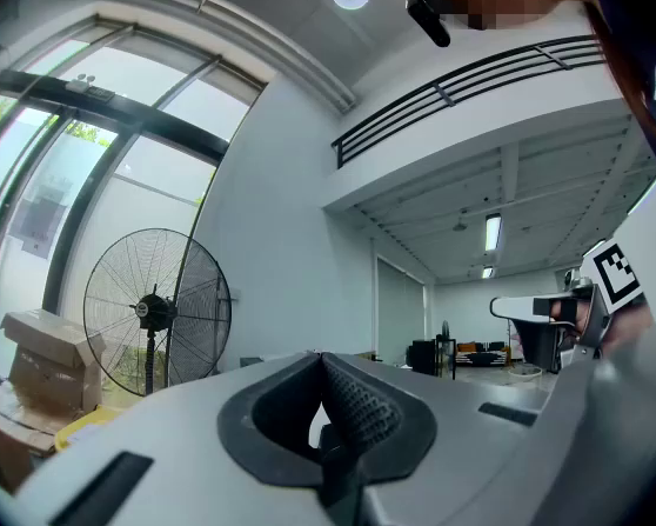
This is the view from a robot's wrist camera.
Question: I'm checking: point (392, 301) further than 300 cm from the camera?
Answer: yep

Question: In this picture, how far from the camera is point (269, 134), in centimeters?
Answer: 178.7 cm

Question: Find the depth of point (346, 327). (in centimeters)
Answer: 220.0 cm

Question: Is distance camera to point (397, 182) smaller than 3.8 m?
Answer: yep

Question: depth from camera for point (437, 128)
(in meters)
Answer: 1.344 m

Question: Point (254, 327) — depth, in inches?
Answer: 52.1 in

